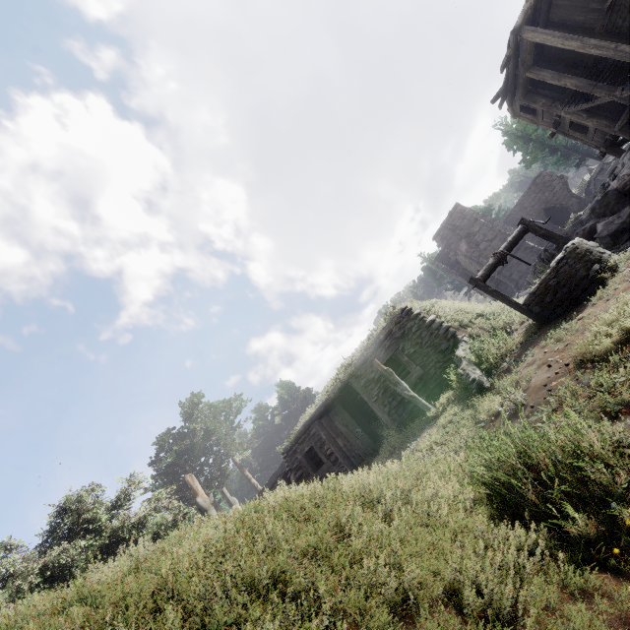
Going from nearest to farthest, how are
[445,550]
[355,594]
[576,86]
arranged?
1. [355,594]
2. [445,550]
3. [576,86]

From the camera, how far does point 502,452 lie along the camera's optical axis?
3004mm

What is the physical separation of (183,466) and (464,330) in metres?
26.8

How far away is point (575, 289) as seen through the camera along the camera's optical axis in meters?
6.45

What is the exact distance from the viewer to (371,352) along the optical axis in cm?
1116

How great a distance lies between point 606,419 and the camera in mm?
3119

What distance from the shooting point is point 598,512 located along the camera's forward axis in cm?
248

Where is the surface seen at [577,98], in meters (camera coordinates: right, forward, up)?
(13.52, 16.23, 11.14)

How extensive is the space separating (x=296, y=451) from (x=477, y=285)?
1001cm

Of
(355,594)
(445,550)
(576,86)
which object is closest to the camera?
(355,594)

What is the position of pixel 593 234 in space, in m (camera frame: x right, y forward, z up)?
(7.95, 9.01, 2.29)

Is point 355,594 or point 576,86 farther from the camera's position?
point 576,86

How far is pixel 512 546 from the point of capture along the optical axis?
2.22 meters

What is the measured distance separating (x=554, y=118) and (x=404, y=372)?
52.9 feet

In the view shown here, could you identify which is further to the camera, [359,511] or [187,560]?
[359,511]

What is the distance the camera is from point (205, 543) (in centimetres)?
215

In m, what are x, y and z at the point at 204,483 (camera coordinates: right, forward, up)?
(-9.37, 26.64, -14.28)

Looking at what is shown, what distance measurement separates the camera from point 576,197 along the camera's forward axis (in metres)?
27.7

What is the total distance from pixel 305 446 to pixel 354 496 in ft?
36.2

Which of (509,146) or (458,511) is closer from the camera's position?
(458,511)

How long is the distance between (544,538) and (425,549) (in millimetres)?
942

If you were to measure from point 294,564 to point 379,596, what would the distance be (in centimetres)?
57

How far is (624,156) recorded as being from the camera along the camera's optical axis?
1134 centimetres
